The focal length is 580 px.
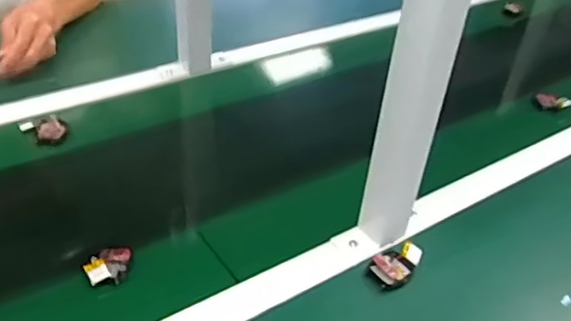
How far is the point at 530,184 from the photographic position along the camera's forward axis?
0.754 metres

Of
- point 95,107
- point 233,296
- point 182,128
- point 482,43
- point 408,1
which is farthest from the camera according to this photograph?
point 482,43

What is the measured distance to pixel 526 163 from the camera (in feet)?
2.757

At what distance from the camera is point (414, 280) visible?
0.585 metres

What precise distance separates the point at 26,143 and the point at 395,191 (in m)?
0.465

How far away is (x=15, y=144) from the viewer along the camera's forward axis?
2.405 ft

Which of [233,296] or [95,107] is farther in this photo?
[95,107]

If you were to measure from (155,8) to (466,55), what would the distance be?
0.844 metres

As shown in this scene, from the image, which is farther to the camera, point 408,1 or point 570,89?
point 570,89

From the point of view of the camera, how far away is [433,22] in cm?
47.5

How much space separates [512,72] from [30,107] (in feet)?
3.627

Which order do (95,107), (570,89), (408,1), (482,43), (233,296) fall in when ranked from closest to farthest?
(408,1)
(233,296)
(95,107)
(570,89)
(482,43)

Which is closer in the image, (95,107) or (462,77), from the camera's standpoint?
(95,107)

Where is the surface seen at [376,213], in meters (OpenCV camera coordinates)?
(0.096, 0.055, 0.607)

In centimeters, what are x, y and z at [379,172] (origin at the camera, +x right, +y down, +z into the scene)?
(9.5, 1.3, 58.6)

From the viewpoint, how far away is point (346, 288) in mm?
564

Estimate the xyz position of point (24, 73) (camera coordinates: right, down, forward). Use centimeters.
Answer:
(-39.3, -13.1, 86.7)

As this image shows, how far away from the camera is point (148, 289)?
0.571 meters

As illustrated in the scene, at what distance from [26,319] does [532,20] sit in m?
1.254

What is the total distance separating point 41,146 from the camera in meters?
0.731

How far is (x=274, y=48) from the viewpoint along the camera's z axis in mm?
918

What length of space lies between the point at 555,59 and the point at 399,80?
1.140 metres

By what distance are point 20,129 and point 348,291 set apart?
46.7 centimetres
